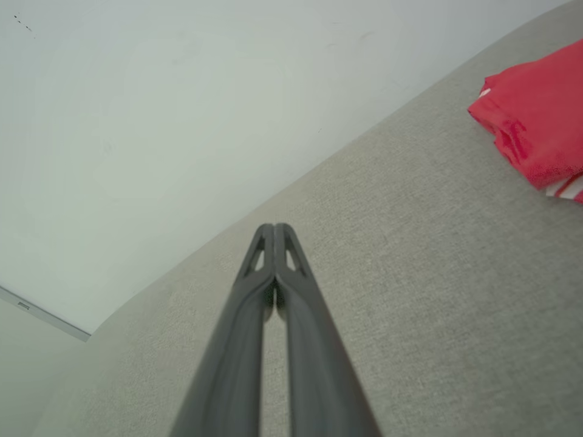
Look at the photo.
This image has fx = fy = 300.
The distance between the camera and the garment at [571, 128] comes out to 7.0 inches.
The distance between the camera and the spot at [367, 117] comes out to 24.2 inches.
The distance between the camera and the spot at [447, 162] comes out to 10.7 inches.
The distance between the camera and the spot at [113, 272] comes out to 33.9 inches.
The distance between the camera and the spot at [21, 161] comes out to 25.6 inches.
